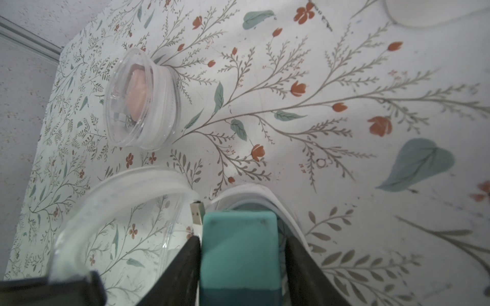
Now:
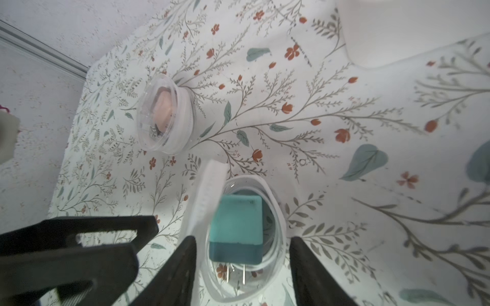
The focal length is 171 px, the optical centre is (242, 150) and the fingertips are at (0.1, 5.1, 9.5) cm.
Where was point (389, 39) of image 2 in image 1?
out of view
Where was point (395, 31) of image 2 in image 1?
out of view
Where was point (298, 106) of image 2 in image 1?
[314, 85]
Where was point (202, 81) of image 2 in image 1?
[188, 58]
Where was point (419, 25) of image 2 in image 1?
out of view
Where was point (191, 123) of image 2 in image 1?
[173, 111]
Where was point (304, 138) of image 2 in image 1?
[322, 130]
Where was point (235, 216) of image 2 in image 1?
[238, 245]
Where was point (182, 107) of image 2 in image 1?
[161, 90]
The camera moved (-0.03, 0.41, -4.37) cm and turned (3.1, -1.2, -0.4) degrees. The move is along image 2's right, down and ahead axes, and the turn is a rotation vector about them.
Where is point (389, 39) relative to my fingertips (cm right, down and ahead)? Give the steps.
In image 1: out of view, so can't triangulate
Estimated depth ≈ 13.6 cm
Right of the camera ≈ 11.7 cm
Down from the camera ≈ -8.3 cm
Offset = (right, down, depth) - fingertips = (11.7, -8.3, 13.6) - (0.1, 5.1, 9.5) = (11.6, -13.4, 4.1) cm
If I closed now, would that point be between the fingertips? no
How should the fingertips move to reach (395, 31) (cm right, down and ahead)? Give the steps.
In image 1: out of view, so can't triangulate
Estimated depth ≈ 13.5 cm
Right of the camera ≈ 12.1 cm
Down from the camera ≈ -8.8 cm
Offset = (right, down, depth) - fingertips = (12.1, -8.8, 13.5) - (0.1, 5.1, 9.5) = (12.0, -13.9, 4.0) cm
If I closed now, would that point be between the fingertips? no
